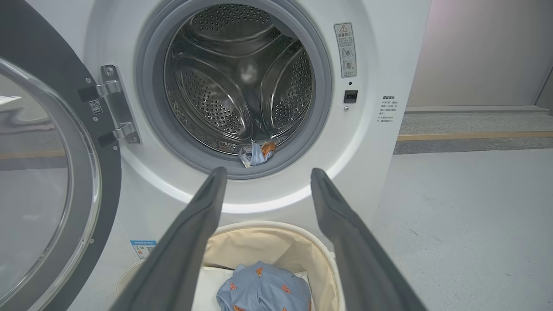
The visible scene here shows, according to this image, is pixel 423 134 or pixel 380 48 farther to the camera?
pixel 423 134

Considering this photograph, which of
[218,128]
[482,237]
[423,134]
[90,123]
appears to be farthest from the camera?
[423,134]

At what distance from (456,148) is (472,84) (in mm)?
463

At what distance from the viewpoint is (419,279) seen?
56.6cm

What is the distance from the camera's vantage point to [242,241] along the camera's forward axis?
1.614 ft

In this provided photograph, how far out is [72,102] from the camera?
0.28m

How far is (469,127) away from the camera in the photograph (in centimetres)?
118.3

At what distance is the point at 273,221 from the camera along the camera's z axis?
0.49 metres

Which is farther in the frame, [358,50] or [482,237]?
[482,237]

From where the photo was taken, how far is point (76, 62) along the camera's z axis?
28.0 centimetres

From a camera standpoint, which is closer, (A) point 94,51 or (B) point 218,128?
(A) point 94,51

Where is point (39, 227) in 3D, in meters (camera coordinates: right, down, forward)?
(-0.300, 0.097, 0.257)

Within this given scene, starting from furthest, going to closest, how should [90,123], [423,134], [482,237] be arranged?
[423,134] → [482,237] → [90,123]

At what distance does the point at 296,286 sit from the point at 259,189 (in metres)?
0.21

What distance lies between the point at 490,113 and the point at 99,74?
6.392 feet

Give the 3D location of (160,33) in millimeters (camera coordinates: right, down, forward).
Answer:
(-172, -178, 316)

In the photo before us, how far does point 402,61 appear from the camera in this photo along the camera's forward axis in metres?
0.33

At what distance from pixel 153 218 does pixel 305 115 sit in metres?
0.41

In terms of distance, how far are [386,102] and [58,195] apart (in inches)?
19.98

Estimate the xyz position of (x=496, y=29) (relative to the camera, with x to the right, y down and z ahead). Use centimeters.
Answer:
(124.6, -69.1, 111.4)

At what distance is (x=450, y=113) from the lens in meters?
1.32

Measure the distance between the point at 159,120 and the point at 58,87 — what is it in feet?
0.50

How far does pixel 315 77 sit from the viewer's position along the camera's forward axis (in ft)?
1.17
